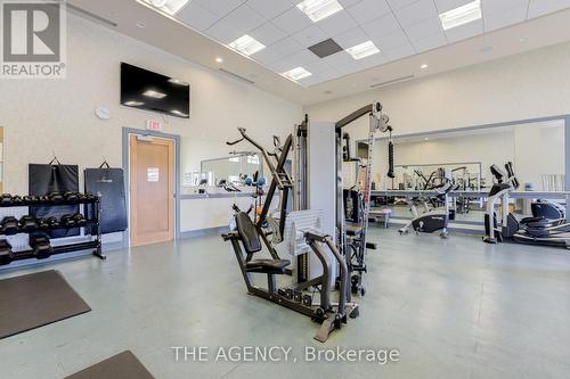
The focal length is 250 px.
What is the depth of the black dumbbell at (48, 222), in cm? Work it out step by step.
Edge pixels: (40, 225), (59, 222)
Real span ≈ 30.9 cm
Span in pixels = √((59 - 40)² + (225 - 222)²) = 19 px
Distance from the camera = focal length · real span / span in pixels = 250 · 30.9 / 19 = 406.6 cm
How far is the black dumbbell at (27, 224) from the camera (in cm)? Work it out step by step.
Edge pixels: (20, 223), (37, 223)
Real span ≈ 27.0 cm
Span in pixels = 37 - 20 = 17 px
Distance from the camera = focal length · real span / span in pixels = 250 · 27.0 / 17 = 397.1 cm
